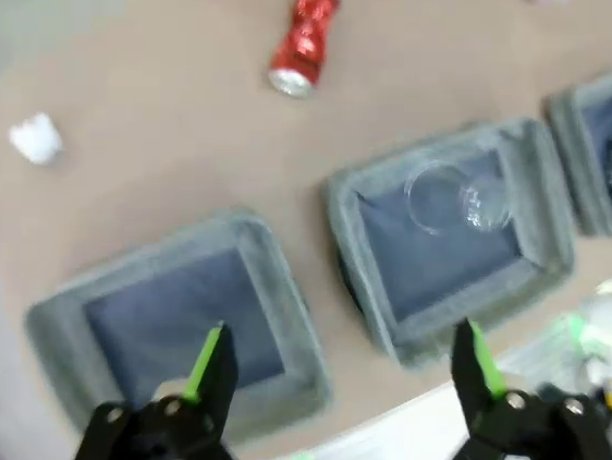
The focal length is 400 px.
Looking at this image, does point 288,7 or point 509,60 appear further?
point 509,60

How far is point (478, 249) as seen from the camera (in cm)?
48.2

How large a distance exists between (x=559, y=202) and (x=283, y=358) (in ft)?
1.283

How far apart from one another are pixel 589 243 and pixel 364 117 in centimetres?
42.1

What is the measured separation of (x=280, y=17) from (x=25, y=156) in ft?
1.167

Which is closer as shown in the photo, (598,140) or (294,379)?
(294,379)

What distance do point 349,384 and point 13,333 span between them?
44.2cm

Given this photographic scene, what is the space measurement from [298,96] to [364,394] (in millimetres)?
375

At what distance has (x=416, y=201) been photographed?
1.517 ft

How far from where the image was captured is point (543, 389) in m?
0.679

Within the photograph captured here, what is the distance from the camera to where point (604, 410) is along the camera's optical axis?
2.260 feet

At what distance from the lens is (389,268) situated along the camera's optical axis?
0.460 metres

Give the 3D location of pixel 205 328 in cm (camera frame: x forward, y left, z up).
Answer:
(43.3, 11.6, -11.2)

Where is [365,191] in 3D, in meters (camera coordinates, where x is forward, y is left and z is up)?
(0.445, -0.068, 0.044)

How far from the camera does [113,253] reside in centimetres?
41.8

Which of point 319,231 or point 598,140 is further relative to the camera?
point 598,140

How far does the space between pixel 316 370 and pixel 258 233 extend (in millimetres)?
167

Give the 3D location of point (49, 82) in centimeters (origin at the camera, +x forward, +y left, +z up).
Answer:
(39.3, 31.9, 18.2)

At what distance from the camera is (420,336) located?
1.523ft

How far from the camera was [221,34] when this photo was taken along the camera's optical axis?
423 millimetres

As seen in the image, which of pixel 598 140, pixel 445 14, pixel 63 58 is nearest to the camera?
pixel 63 58

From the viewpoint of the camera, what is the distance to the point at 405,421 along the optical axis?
0.636 metres

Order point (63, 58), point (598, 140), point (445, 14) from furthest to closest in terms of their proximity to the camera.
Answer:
point (598, 140) > point (445, 14) > point (63, 58)
